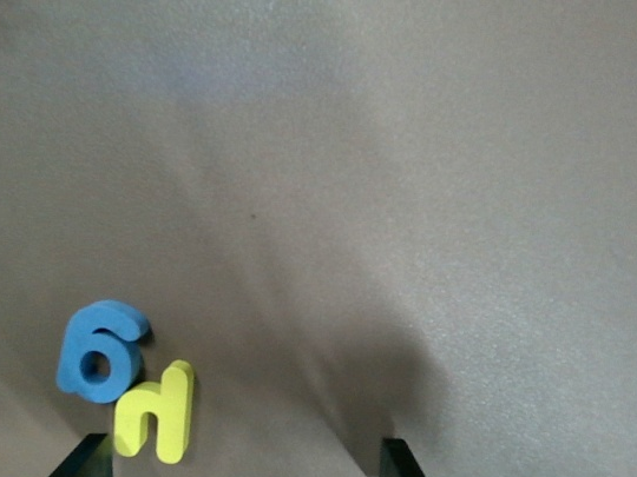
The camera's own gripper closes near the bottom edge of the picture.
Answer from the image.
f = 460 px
Operator: Say the move that gets the fingers lined up with the yellow letter. Answer in cm.
Robot: 2.3 centimetres to the left, 3.0 centimetres up
